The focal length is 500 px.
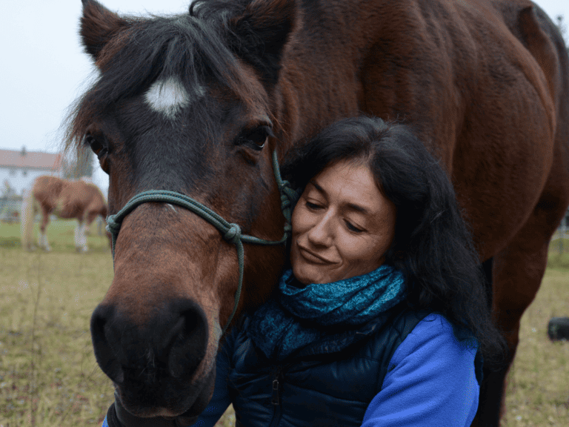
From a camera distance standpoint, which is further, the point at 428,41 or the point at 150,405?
the point at 428,41

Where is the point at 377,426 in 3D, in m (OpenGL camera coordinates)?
(0.24, -0.55, -1.27)

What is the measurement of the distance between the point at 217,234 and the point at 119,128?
0.41 meters

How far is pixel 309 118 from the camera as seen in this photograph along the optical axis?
6.72ft

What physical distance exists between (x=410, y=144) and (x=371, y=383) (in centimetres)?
75

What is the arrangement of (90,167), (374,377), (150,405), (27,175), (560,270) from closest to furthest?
(150,405) < (374,377) < (90,167) < (560,270) < (27,175)

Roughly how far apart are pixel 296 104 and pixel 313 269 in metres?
0.70

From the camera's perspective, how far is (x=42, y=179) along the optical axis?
1371 cm

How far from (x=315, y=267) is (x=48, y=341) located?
431 centimetres

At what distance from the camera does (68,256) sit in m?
13.7

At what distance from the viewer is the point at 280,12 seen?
1691 millimetres

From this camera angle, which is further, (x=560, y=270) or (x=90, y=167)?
(x=560, y=270)

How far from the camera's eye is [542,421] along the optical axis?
11.1 feet

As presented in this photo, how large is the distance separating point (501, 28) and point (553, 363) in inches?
126

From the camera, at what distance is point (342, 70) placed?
2.27 meters

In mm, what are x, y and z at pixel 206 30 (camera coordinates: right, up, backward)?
(-234, 551, -1530)

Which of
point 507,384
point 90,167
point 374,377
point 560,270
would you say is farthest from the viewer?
point 560,270

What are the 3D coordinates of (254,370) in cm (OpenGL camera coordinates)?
(-10, -51, -164)

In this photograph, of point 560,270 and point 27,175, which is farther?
point 27,175

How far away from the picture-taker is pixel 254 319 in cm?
166

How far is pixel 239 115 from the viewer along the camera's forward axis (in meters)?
1.46

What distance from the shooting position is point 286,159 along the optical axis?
178 centimetres

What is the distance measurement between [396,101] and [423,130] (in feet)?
0.61
